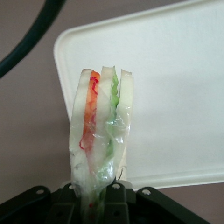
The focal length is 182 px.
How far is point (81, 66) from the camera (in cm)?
27.6
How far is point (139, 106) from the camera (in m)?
0.28
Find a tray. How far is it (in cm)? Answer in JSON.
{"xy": [187, 93], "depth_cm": 26.7}
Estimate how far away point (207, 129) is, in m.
0.28
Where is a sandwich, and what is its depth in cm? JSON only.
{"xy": [100, 135], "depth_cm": 12.6}
